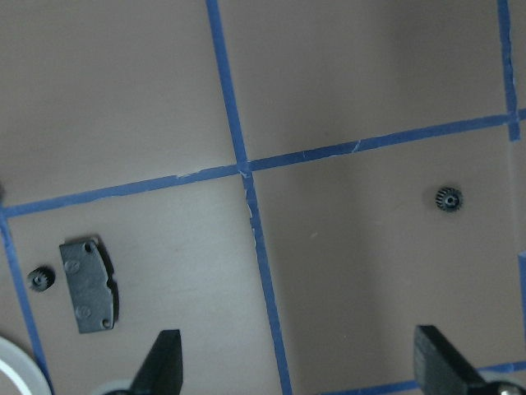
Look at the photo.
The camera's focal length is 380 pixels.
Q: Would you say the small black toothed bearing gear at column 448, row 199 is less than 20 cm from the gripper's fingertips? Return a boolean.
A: false
